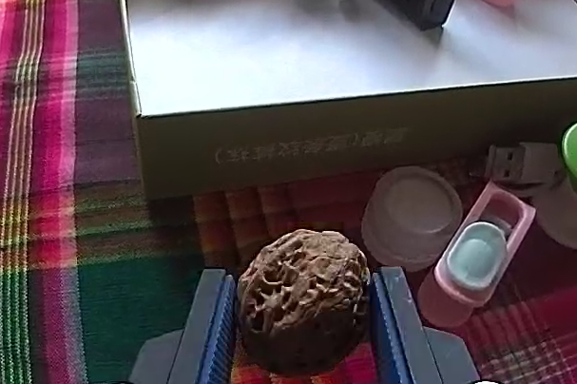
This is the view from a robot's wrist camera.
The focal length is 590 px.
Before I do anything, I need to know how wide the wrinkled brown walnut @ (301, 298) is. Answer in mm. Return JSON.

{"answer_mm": 25}

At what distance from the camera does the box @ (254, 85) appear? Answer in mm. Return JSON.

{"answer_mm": 213}

